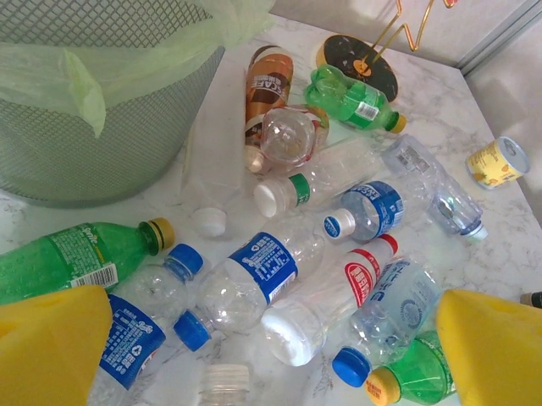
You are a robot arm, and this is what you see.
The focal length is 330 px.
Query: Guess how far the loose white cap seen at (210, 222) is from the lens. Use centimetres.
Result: Roughly 30.5 centimeters
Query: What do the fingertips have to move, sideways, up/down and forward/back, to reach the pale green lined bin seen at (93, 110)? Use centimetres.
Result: Left 9.0 centimeters, up 3.2 centimeters, forward 9.4 centimeters
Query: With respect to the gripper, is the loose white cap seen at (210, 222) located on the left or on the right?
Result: Left
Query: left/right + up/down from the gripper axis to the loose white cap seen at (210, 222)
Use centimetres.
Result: Left 5.9 centimeters, down 9.4 centimeters
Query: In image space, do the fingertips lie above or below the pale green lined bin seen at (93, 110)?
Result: Below
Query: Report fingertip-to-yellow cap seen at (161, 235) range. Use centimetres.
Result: Roughly 21.8 centimeters
